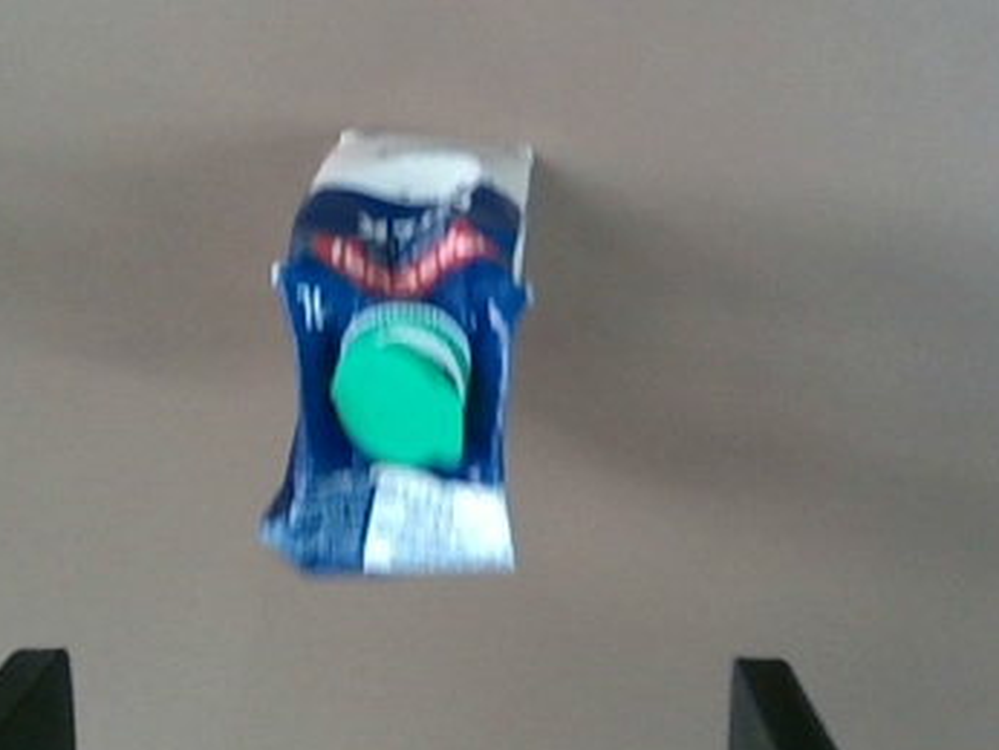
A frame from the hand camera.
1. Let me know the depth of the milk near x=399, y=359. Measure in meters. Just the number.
0.245
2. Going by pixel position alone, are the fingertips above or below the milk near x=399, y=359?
below
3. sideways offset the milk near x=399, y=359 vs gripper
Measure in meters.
left by 0.007
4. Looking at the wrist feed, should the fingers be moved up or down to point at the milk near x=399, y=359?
up
